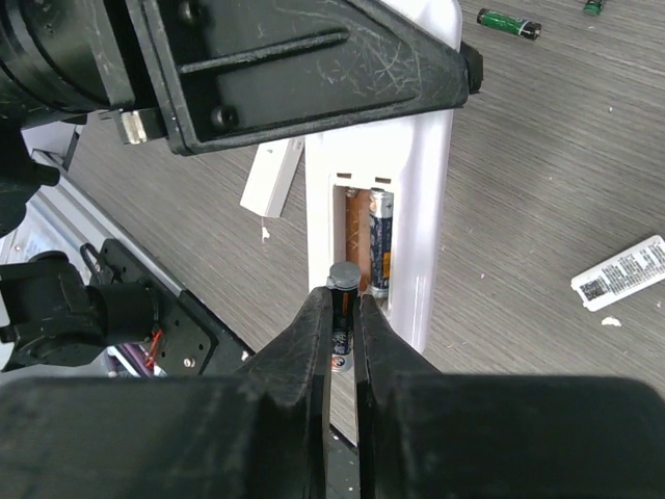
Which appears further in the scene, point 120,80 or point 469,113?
point 469,113

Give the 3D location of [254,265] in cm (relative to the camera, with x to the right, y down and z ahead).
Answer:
(-7.2, 1.5, 41.8)

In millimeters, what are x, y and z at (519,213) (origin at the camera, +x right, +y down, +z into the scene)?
(125, -24, 296)

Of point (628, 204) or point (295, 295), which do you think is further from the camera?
point (295, 295)

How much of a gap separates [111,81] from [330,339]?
0.329ft

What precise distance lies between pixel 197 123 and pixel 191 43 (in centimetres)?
2.3

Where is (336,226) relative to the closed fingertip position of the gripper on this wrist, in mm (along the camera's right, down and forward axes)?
(-3, -26, 8)

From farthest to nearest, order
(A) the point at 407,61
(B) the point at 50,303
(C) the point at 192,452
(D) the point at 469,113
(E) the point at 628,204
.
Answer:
(B) the point at 50,303 → (D) the point at 469,113 → (E) the point at 628,204 → (A) the point at 407,61 → (C) the point at 192,452

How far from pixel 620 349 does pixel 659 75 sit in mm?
165

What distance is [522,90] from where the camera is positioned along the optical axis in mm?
294

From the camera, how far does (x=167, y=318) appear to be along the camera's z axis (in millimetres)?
465

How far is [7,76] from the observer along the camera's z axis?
0.166 metres

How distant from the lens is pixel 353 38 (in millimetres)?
121

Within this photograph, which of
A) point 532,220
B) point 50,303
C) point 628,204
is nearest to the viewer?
point 628,204

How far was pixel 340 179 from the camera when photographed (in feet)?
0.488

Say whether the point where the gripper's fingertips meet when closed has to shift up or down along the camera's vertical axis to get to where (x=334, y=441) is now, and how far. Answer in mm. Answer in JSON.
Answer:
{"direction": "down", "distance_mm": 137}

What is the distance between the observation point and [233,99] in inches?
5.50

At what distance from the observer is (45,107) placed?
17.9cm

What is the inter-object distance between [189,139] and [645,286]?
0.856 ft

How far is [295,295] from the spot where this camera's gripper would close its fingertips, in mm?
247

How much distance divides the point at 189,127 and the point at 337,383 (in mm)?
282

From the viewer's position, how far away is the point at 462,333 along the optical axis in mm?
315

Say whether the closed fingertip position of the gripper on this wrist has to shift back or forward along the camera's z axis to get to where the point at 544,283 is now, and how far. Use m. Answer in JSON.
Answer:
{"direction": "forward", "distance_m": 0.137}

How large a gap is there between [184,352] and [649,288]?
396 millimetres

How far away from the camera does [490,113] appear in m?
0.305

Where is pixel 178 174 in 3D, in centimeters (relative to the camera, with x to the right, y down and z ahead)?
(-16.0, -7.8, 47.4)
